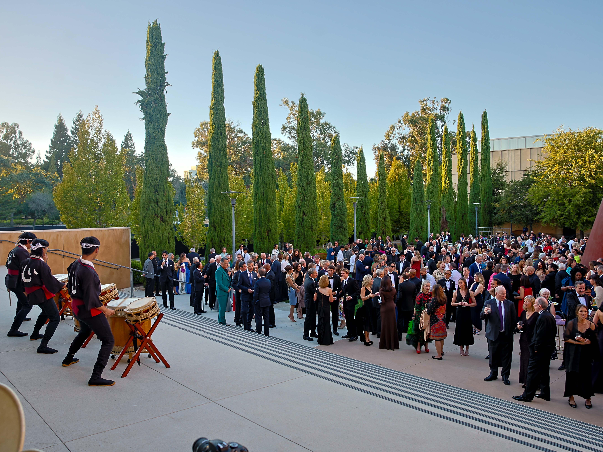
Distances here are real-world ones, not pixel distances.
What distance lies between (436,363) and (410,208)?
31.8 meters

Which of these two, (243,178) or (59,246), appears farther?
(243,178)

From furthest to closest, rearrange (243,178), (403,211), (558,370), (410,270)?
(243,178) > (403,211) > (410,270) > (558,370)

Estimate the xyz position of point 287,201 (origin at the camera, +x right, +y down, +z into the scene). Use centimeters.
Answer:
(-110, -188, 3200)

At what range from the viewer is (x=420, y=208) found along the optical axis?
37950 millimetres

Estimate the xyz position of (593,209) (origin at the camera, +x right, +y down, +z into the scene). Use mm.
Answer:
(22905, -1328, 32648)

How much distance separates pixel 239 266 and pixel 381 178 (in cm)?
2869

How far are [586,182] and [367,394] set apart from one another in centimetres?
3579

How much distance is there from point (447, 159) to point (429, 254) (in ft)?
104

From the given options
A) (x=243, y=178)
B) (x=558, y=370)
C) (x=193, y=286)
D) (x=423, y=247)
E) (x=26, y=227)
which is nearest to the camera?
(x=558, y=370)

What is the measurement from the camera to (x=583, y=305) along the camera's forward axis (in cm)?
640

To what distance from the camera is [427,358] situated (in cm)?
890

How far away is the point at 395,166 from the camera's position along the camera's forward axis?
1725 inches

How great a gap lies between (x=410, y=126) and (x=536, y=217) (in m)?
22.4

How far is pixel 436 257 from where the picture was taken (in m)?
18.5

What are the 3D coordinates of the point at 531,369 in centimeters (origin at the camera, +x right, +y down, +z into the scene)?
(360, 225, 653)

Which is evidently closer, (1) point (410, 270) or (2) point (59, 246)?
(1) point (410, 270)

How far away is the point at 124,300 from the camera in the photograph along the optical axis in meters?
6.58

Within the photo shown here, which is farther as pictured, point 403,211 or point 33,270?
point 403,211

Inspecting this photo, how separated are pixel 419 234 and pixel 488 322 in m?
31.0

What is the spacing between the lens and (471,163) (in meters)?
45.2

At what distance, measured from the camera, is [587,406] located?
6.44 meters

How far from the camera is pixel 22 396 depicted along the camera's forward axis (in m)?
4.76
